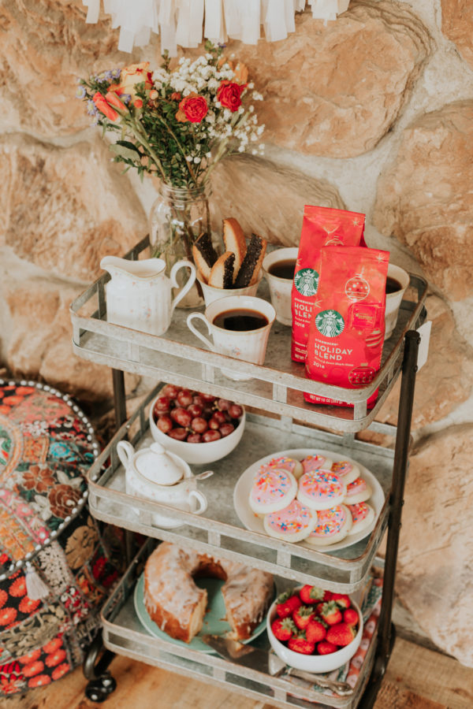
The camera sees the glass mason jar vase at x=179, y=228 at a depth of 1.99 metres.
From the image, the width of the red starbucks coffee bag at x=347, y=321 is estimated at 0.11 metres.
The width of the glass mason jar vase at x=179, y=228 is 0.10 metres.
The white plate of cookies at x=309, y=499 and the mint green cake plate at x=209, y=617 sit about 0.40 metres from each other.
Of the red starbucks coffee bag at x=347, y=321 and the mint green cake plate at x=209, y=617, the one nearer the lens is the red starbucks coffee bag.
